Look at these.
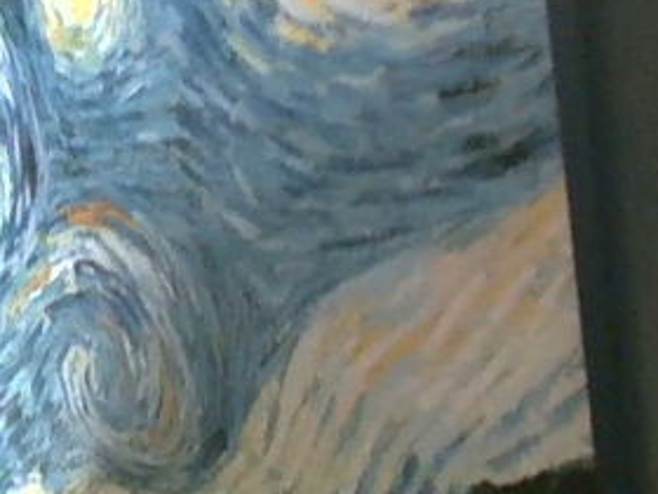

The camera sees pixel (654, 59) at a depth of 6cm.
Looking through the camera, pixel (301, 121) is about 7cm away.
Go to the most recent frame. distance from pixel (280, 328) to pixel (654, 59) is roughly 4cm
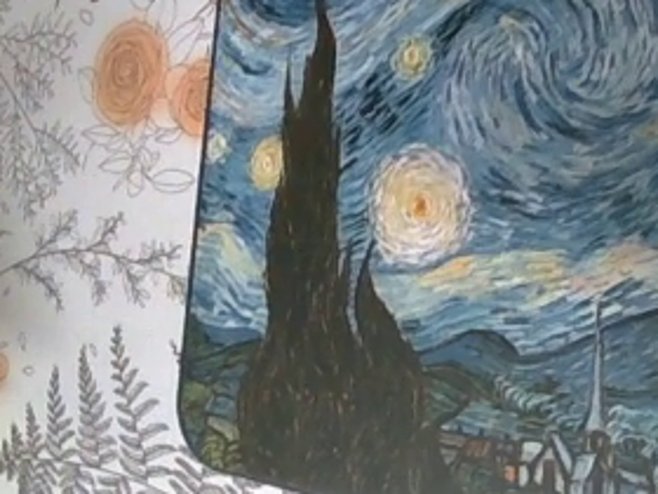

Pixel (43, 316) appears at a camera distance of 37cm.
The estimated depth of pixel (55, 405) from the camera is 36cm.
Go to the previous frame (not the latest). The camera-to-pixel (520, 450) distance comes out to 6cm.
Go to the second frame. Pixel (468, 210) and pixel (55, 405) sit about 24cm from each other.
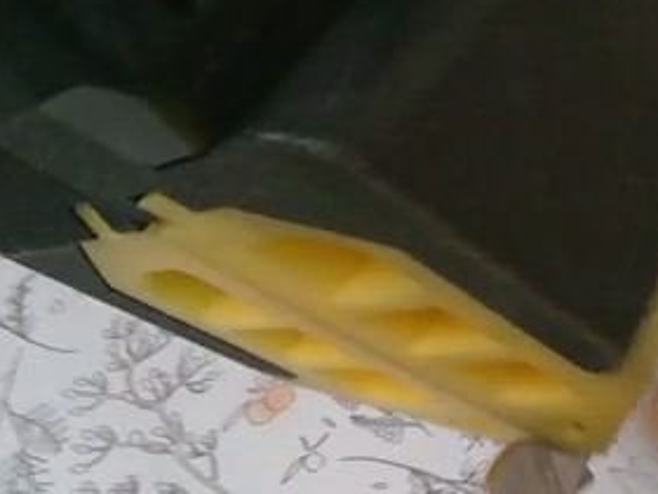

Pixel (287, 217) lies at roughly 6cm from the camera.
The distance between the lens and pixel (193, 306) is 9cm.
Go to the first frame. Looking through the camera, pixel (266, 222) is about 8cm away.
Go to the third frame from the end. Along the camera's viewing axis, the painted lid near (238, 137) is 8cm out.
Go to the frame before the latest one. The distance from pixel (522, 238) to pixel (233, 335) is 7cm.
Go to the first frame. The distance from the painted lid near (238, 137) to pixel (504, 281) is 3cm.
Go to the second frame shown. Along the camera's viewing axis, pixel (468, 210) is 17cm out.
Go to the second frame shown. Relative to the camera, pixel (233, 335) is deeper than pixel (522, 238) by 4cm.
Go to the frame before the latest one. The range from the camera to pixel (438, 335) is 17cm.
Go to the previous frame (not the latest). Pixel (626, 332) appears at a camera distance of 15cm.
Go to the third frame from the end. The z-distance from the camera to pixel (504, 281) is 6cm.
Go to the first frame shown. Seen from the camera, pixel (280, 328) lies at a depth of 8cm.
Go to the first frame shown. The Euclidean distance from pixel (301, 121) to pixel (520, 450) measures 3cm.
